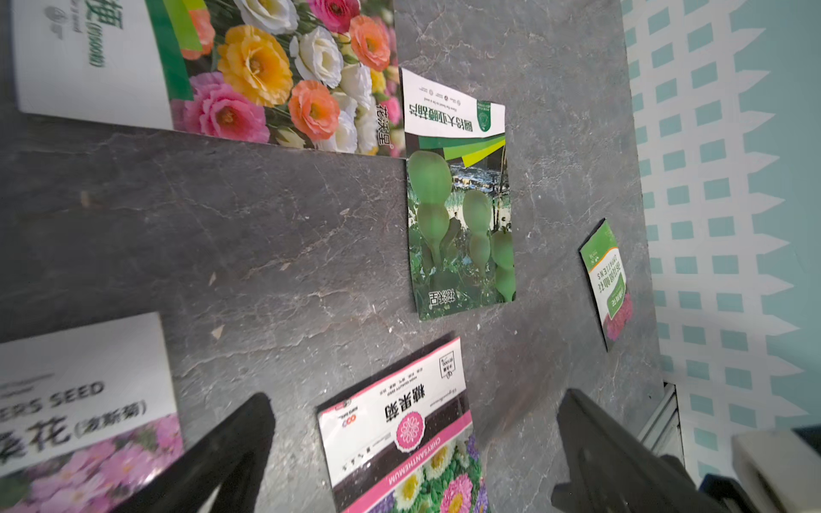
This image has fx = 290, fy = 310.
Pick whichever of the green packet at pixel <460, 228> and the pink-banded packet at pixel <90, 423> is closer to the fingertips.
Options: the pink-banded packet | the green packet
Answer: the pink-banded packet
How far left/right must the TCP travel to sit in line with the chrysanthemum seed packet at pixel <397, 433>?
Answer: left by 1.1 centimeters
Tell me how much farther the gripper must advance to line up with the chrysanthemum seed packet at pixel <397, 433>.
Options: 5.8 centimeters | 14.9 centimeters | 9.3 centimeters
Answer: 5.8 centimeters
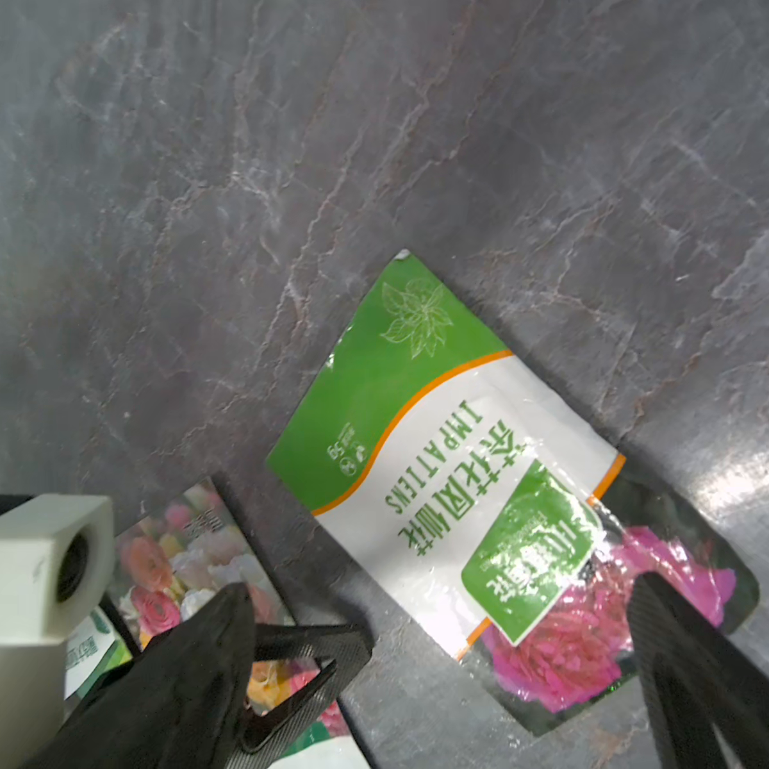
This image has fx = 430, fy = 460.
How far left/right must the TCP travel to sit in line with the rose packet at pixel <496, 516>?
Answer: right by 1.9 centimeters
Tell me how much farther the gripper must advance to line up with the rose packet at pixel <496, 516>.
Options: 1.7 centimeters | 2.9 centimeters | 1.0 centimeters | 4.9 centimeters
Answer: 4.9 centimeters
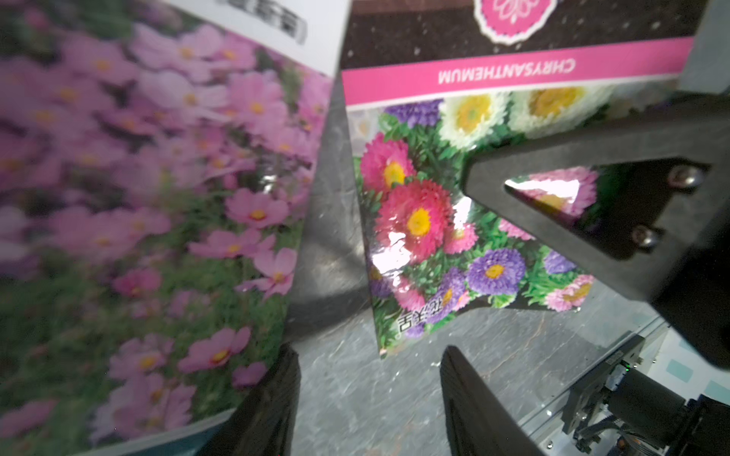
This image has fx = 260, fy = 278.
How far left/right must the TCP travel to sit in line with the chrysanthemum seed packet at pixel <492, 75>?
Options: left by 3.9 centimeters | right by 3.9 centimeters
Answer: right by 3.9 centimeters
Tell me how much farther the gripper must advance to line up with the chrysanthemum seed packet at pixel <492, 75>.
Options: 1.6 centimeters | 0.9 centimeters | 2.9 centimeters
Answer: 2.9 centimeters
